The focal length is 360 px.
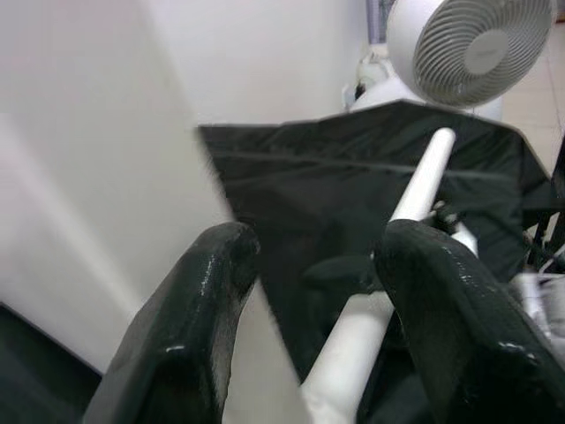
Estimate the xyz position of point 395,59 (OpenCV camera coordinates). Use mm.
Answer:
(226, -317, 753)

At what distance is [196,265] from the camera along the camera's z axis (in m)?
0.070

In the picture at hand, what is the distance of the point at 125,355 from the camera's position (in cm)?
6.0

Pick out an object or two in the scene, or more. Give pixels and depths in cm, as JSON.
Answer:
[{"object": "white fan", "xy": [477, 45], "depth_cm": 68.2}]

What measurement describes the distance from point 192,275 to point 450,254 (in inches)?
1.98

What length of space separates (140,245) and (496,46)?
802mm

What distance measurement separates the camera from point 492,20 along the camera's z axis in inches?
25.60

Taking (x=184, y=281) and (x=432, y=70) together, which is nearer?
(x=184, y=281)

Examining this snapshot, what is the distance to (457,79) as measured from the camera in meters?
0.728

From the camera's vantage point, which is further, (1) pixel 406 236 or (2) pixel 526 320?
(1) pixel 406 236

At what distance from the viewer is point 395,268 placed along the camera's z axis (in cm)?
8.8

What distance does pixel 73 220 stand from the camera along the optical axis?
0.072 meters

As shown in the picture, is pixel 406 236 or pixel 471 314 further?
pixel 406 236

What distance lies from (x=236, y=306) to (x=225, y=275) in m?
0.012

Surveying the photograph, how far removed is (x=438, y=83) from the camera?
0.733 meters

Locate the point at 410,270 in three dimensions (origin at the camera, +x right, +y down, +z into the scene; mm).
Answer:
(27, 13, 80)

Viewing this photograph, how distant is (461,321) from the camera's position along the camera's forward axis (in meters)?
0.061

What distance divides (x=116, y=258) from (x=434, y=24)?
74.0 cm
